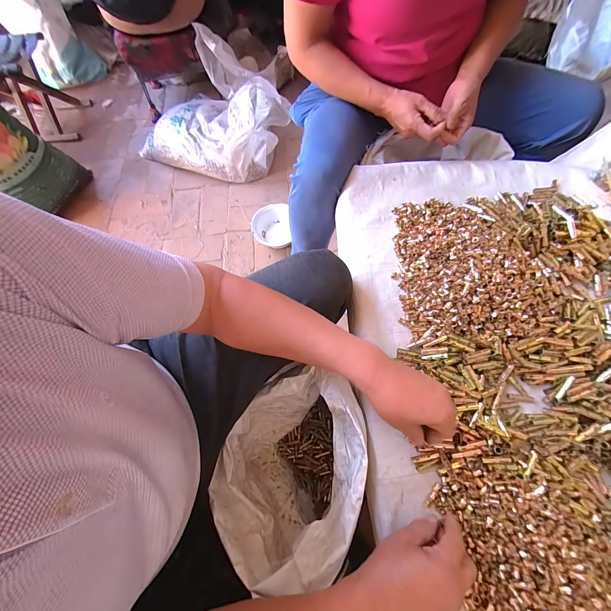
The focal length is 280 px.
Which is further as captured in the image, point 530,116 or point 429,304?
point 530,116

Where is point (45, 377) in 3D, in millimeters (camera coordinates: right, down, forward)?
(-183, 51, 198)

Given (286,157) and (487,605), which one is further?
(286,157)

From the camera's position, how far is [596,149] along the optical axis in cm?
61.2

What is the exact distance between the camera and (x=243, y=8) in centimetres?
119.8

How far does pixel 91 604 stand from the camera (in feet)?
0.731

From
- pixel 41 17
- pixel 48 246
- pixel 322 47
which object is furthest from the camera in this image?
pixel 41 17

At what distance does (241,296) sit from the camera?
0.345 metres

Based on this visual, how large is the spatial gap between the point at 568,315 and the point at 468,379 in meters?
0.212

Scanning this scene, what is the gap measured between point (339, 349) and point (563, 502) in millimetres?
359

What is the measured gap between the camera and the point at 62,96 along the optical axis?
1199 mm

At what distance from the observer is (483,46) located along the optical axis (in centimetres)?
59.1

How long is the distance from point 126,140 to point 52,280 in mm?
1383

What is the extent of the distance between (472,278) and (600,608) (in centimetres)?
41.7

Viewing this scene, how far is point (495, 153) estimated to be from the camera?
0.670 metres

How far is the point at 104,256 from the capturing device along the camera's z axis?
0.235m

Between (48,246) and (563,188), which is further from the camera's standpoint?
(563,188)

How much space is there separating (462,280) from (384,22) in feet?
1.605

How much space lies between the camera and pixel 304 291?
1.325 ft

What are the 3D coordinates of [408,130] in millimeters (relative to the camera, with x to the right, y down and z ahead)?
(209, -355, 571)

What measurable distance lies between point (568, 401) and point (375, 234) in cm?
40.6

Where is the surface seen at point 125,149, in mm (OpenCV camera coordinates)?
(-767, -664, 1204)

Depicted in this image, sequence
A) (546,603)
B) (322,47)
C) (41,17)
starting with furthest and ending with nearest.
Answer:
1. (41,17)
2. (322,47)
3. (546,603)
